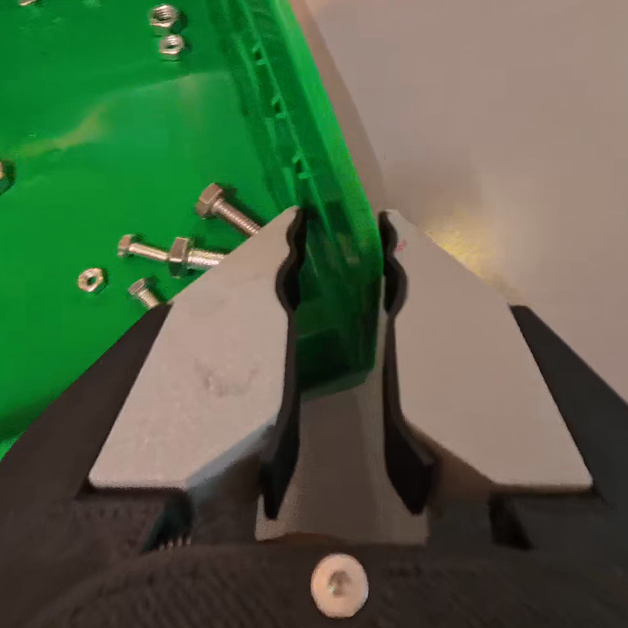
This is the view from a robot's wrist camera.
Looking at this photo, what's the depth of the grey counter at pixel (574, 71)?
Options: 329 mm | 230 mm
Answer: 230 mm
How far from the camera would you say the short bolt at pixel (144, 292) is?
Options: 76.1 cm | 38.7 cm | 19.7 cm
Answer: 19.7 cm
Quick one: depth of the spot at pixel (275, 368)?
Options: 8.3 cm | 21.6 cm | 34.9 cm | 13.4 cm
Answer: 8.3 cm
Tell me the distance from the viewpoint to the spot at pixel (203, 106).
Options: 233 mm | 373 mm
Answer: 233 mm
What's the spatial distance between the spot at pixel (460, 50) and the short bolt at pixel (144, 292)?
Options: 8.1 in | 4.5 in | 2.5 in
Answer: 8.1 in
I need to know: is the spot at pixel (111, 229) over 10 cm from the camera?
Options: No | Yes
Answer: Yes
